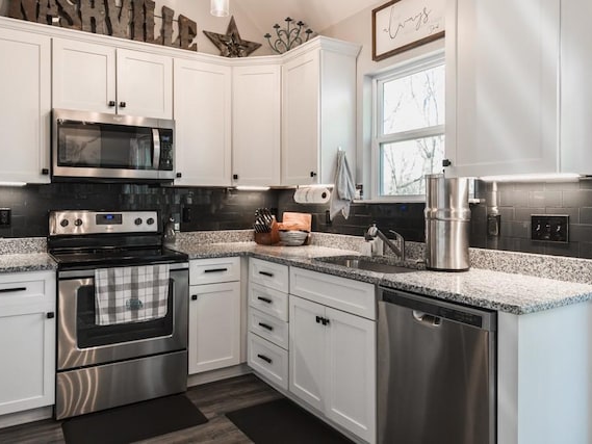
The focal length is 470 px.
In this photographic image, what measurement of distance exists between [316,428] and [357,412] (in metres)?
0.40

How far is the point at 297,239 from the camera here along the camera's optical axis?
357 centimetres

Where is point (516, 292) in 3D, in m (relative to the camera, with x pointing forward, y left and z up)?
(1.80, -0.83, -0.27)

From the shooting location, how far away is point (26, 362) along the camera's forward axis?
8.35 feet

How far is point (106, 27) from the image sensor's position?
10.7 feet

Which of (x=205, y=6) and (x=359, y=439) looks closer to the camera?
(x=359, y=439)

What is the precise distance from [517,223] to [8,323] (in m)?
2.65

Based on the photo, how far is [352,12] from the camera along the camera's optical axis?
3.32 metres

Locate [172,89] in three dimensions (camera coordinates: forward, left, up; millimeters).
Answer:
(3337, 876, 935)

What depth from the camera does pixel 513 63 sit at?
77.1 inches

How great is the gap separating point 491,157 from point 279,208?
228 centimetres

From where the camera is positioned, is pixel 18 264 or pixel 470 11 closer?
pixel 470 11

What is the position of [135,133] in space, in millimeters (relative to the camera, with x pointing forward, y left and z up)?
(3116, 1060, 585)

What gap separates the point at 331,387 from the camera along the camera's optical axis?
2.47 metres

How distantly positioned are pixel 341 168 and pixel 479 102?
119 centimetres

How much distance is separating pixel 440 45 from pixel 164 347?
244 centimetres

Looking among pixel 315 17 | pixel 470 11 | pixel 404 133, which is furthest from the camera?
pixel 315 17

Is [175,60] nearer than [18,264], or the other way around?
[18,264]

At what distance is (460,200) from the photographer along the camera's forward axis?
7.52 ft

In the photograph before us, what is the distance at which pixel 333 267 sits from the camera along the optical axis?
8.03 ft

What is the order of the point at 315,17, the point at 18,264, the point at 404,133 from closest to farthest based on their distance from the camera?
the point at 18,264, the point at 404,133, the point at 315,17

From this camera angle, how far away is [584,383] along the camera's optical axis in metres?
1.84

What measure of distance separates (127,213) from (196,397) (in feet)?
4.43
